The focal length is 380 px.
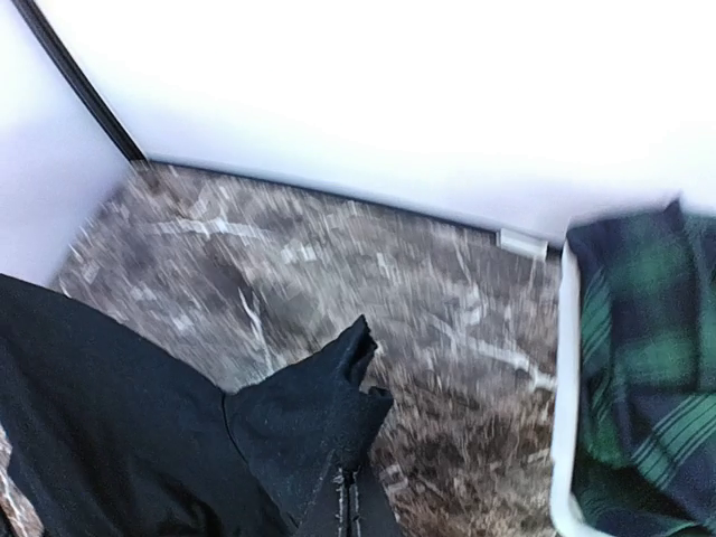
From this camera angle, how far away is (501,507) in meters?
0.286

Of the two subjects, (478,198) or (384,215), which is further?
(384,215)

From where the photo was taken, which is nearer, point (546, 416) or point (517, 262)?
point (546, 416)

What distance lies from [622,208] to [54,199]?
3.097ft

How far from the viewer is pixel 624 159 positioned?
11.22 inches

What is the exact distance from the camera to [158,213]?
60.7 centimetres

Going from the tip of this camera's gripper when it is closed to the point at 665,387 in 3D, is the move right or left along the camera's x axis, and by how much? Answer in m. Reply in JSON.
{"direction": "right", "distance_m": 0.235}

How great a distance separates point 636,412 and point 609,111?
0.245m

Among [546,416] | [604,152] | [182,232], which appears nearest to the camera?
[604,152]

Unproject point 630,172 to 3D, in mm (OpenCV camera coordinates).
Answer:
(272, -93, 292)

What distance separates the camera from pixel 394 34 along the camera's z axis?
0.986 ft

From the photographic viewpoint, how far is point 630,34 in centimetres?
19.4

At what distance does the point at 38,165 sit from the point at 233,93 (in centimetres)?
46.7

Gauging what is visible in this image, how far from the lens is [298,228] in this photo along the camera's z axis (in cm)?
51.1

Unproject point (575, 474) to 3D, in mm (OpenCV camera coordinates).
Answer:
(163, 148, 215)

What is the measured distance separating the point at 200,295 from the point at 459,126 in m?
0.382

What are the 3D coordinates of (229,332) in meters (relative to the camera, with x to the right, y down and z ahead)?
(-0.144, 0.078, 0.450)

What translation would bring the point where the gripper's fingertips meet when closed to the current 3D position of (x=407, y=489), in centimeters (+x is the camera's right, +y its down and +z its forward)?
(5.6, 15.4, 22.3)

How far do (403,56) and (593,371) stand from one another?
12.35 inches

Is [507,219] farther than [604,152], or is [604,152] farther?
[507,219]

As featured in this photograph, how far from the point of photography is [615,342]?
9.64 inches

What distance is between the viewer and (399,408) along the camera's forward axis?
0.360 m

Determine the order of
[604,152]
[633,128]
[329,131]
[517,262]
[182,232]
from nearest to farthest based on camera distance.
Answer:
[633,128]
[604,152]
[517,262]
[329,131]
[182,232]

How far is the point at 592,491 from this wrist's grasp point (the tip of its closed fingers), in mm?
228

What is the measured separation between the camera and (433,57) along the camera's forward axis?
12.01 inches

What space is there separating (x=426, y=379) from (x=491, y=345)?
3.00 inches

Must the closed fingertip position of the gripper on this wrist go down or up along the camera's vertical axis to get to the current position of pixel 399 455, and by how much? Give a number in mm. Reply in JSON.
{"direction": "down", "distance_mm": 127}
